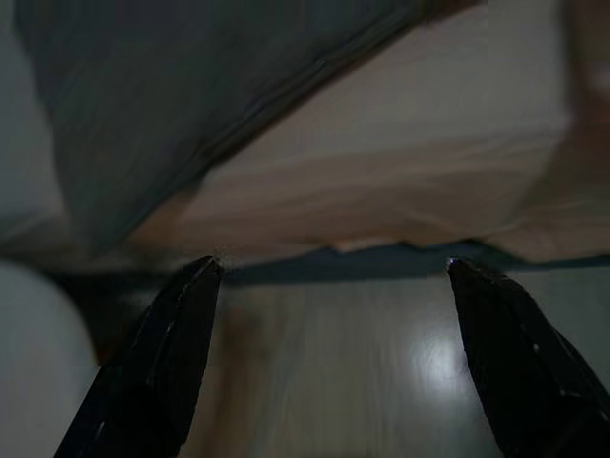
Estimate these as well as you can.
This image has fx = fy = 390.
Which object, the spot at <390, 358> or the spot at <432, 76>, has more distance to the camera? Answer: the spot at <390, 358>
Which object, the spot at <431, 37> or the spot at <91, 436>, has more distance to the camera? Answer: the spot at <431, 37>
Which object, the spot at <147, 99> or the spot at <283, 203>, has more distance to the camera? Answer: the spot at <283, 203>
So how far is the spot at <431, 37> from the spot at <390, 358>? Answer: ~55.1 cm
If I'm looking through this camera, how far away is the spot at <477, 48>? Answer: ~33.6 cm
